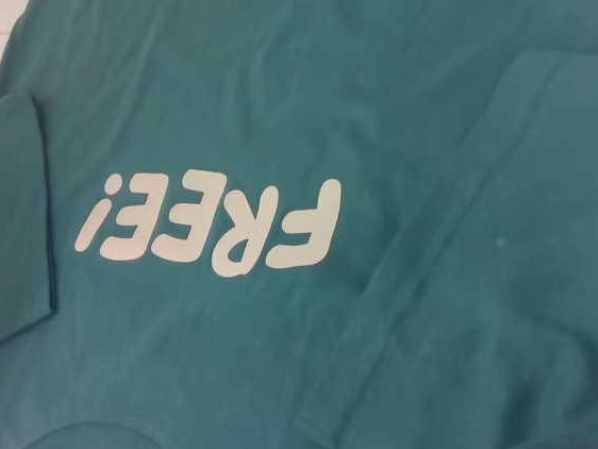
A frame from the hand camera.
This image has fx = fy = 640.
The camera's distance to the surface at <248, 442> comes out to 26.7 cm.
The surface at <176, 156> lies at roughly 35.7 cm from the camera.
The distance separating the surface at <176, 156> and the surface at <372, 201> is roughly 12.9 cm.
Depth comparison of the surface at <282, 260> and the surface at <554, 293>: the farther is the surface at <282, 260>.
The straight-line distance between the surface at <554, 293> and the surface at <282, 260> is 11.8 cm.
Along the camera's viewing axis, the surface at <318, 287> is 27.8 cm out.
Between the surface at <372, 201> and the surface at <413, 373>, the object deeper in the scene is the surface at <372, 201>.
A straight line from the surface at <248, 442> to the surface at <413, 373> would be 7.5 cm long.
